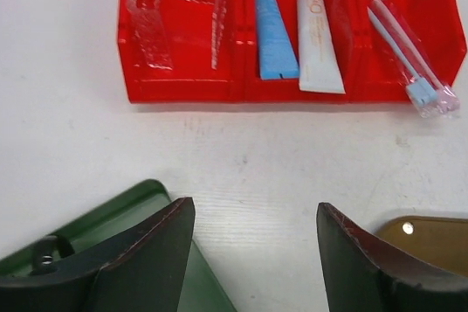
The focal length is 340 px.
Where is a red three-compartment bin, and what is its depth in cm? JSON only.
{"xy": [189, 36], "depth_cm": 40.8}
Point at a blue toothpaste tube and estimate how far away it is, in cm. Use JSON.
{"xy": [278, 58], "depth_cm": 37.1}
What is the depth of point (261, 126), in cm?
40.0
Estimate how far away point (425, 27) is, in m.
0.420
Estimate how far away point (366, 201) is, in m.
0.397
